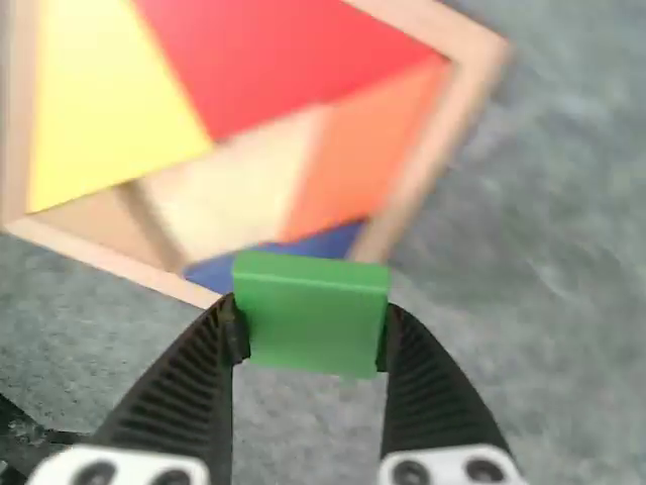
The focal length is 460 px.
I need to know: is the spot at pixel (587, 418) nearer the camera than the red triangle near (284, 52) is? No.
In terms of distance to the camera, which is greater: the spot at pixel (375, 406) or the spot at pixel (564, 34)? The spot at pixel (375, 406) is more distant.
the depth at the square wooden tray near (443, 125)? 0.138 m.
